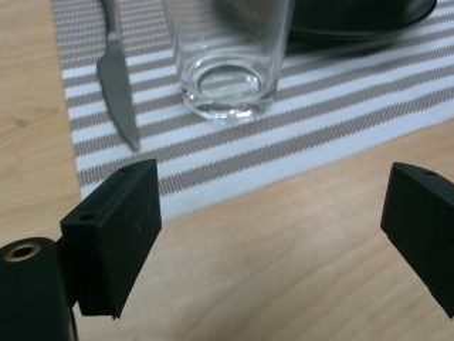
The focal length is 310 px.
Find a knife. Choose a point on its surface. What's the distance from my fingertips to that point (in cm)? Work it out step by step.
Where the fingertips would meet: at (270, 191), depth ≈ 11.4 cm
Knife: at (112, 74), depth ≈ 22.0 cm
Ahead = object depth - fingertip depth = 22.0 - 11.4 = 10.6 cm
Right of the fingertips ≈ -10.4 cm
Down from the fingertips ≈ -7.6 cm
Total distance = √(ahead² + right² + down²) = √(10.6² + (-10.4)² + (-7.6)²) = 16.7 cm
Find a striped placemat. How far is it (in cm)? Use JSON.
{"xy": [366, 91], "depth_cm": 22.3}
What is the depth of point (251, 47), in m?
0.163
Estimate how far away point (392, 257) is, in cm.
14.7
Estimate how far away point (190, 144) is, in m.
0.186
